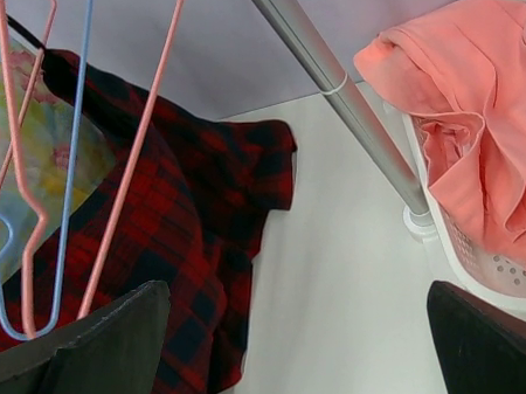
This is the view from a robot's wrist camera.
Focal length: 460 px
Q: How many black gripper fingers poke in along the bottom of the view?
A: There are two black gripper fingers, one on the left and one on the right.
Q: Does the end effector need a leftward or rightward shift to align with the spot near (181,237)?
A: left
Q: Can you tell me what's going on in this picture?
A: A gripper is over a white surface with dark red and black plaid fabric, pink and blue hangers, a metal pole, and a coral-pink cloth draped over the edge of a white perforated basket.
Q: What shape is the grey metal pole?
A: A long, straight cylinder.
